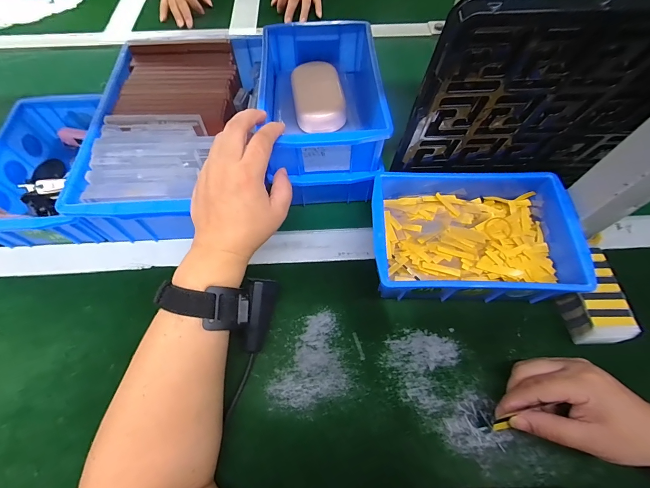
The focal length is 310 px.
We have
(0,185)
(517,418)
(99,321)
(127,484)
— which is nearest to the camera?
(127,484)

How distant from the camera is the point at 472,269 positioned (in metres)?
0.325

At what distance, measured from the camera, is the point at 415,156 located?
12.61 inches

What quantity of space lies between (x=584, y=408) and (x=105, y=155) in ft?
1.673

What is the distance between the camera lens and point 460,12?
186 mm

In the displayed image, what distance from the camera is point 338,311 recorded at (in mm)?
337

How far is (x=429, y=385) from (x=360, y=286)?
120 millimetres

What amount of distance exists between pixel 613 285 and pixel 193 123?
477 mm

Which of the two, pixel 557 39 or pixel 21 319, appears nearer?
pixel 557 39

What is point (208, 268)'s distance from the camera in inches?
10.17

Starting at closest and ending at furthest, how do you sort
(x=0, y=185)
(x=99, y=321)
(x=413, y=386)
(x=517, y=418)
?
1. (x=517, y=418)
2. (x=413, y=386)
3. (x=99, y=321)
4. (x=0, y=185)

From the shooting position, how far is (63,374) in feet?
1.016

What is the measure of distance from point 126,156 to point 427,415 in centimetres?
41.0

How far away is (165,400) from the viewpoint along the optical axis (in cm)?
22.4

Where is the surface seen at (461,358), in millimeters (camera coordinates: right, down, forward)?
(138, 116, 314)

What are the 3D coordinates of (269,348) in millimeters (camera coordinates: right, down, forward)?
(-57, 108, 320)

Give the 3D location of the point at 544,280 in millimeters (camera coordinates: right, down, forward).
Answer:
(219, 36, 309)

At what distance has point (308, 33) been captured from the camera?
38.8 cm

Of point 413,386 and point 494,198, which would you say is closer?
point 413,386

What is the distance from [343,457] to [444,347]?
0.466 feet

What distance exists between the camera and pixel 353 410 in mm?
293

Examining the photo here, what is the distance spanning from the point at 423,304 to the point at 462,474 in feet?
0.496

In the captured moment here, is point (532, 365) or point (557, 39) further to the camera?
point (532, 365)
